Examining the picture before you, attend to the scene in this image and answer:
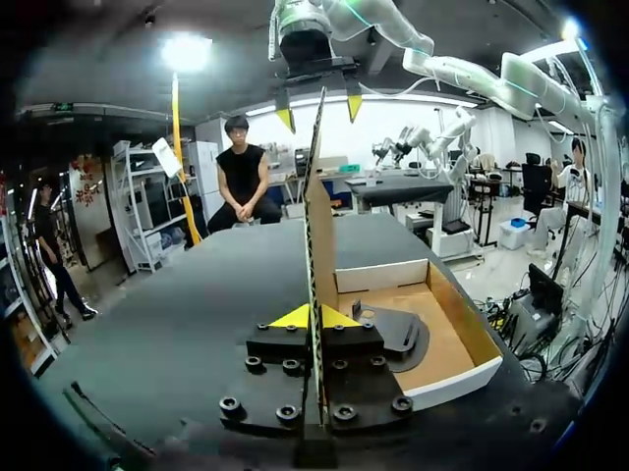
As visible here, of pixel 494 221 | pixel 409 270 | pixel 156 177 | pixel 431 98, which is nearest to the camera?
pixel 409 270

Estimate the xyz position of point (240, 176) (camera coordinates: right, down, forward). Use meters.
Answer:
(-0.663, -0.478, 1.689)

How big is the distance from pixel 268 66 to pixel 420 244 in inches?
173.73

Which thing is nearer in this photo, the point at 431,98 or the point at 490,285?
the point at 490,285

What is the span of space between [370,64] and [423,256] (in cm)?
440.8

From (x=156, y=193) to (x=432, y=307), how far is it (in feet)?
11.378

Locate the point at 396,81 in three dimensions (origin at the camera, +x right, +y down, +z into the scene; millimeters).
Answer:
(1853, -3441, 3624)

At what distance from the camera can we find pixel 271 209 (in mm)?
1617

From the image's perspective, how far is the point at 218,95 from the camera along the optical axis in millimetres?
3556

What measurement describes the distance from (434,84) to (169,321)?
5.846m

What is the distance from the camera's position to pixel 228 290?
1.087 ft

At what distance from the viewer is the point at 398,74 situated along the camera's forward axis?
351.6cm

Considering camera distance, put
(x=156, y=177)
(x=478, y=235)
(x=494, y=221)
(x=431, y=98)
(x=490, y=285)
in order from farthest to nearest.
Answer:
(x=431, y=98)
(x=156, y=177)
(x=494, y=221)
(x=478, y=235)
(x=490, y=285)

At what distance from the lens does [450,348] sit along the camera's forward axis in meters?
0.153

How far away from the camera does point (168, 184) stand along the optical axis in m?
3.034

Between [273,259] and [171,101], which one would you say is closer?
[273,259]

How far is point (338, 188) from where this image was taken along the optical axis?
4620 millimetres

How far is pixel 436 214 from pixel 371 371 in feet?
5.153

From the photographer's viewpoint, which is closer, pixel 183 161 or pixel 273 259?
pixel 273 259

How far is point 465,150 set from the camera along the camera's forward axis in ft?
4.223

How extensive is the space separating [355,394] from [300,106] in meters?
5.112

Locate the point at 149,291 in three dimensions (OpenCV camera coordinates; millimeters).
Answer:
(-367, 136, 335)

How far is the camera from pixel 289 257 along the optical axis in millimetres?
442
